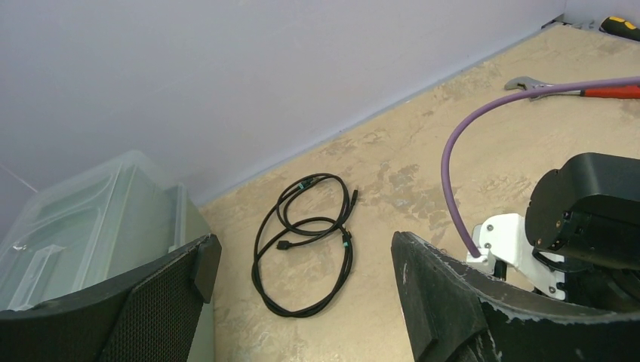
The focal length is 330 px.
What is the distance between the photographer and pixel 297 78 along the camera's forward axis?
2.123 ft

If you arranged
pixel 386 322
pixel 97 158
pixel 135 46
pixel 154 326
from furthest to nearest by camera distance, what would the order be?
pixel 97 158, pixel 135 46, pixel 386 322, pixel 154 326

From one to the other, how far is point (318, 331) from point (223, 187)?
0.404 meters

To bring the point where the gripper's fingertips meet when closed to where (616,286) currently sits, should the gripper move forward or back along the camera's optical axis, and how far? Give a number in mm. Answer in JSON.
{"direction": "forward", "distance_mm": 82}

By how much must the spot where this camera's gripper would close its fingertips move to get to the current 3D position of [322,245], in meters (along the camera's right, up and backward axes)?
(0.004, -0.076, -0.381)

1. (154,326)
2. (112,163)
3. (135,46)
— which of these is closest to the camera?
(154,326)

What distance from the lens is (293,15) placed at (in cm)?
57.5

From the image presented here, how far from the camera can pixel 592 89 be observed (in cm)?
56.3

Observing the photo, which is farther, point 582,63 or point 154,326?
point 582,63

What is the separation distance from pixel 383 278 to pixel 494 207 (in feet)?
0.654

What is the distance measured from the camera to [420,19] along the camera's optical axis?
66.3cm

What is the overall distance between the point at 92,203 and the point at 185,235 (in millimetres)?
127

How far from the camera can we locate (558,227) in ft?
0.648

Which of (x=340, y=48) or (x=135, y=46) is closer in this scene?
(x=135, y=46)

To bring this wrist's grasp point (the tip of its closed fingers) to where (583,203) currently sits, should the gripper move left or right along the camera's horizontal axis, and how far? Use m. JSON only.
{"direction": "right", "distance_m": 0.155}

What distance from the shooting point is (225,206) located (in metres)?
0.672

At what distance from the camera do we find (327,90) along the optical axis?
0.686 m

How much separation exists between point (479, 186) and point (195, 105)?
1.706ft

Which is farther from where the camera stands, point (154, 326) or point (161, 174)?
point (161, 174)

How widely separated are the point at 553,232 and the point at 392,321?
0.870ft

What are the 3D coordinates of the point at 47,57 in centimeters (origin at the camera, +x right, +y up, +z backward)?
(-42.3, 19.2, -48.8)

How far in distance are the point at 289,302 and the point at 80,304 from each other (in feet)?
1.436

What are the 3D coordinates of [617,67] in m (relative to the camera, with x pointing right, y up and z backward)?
(0.545, 0.216, -0.597)

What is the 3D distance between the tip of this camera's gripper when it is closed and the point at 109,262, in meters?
0.312

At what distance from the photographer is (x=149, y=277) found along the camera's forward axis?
0.089m

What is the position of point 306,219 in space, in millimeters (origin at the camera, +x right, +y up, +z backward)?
(-33, -61, -565)

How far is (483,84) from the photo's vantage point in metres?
0.684
